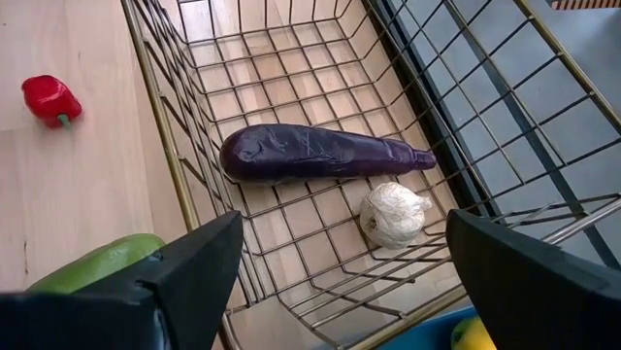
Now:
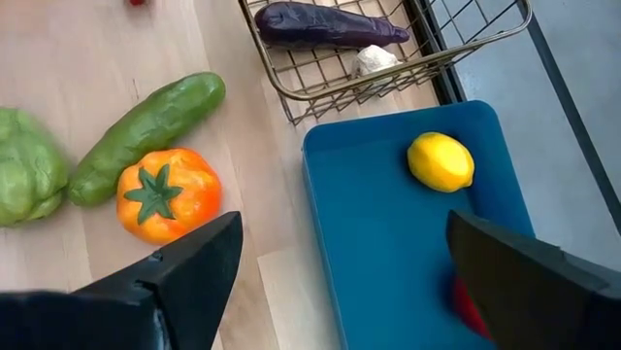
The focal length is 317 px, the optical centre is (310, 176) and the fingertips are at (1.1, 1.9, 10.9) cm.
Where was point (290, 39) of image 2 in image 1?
[274, 175]
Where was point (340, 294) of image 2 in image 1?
out of view
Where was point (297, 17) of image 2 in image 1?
[283, 148]
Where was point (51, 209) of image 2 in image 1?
out of view
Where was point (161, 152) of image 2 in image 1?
out of view
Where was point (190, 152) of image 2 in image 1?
out of view
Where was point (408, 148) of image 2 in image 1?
[453, 340]
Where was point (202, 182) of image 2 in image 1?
out of view
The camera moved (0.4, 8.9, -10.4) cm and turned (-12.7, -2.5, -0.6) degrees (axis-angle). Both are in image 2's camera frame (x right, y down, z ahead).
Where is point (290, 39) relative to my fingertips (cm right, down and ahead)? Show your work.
Same point in image 1: (274, 175)
Lens distortion: small
With the camera's turn undone = (274, 175) rotated by (12.7, 2.5, 0.6) degrees = (288, 103)
Shift in y = 103 − 39 = 64 px
Pixels from centre = 103 − 176 = -73 px
Depth = (focal length × move down − pixels from centre × move ahead) / shift = (317 × 8.9 − (-73) × (-10.4)) / 64 = (2821.3 − 759.2) / 64 = 2062.1 / 64 = 32.2 cm
Right of the camera = (x − centre x) × depth / focal length = (290 − 310) × 32.2 / 317 = -2.0 cm
Down from the camera = (y − centre y) × depth / focal length = (39 − 176) × 32.2 / 317 = -13.9 cm
Offset = (right, down, depth) − fingertips = (-2.0, -13.9, 32.2) − (1.1, 1.9, 10.9) = (-3.1, -15.8, 21.3) cm
Between the fingers? no
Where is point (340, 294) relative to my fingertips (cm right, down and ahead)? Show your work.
Same point in image 1: out of view, so can't triangulate
Estimated depth ≈ 30.3 cm
Right of the camera = (x − centre x) × depth / focal length = (340 − 310) × 30.3 / 317 = 2.9 cm
Down from the camera = (y − centre y) × depth / focal length = (294 − 176) × 30.3 / 317 = 11.3 cm
Offset = (right, down, depth) − fingertips = (2.9, 11.3, 30.3) − (1.1, 1.9, 10.9) = (1.8, 9.4, 19.4) cm
Between the fingers? no
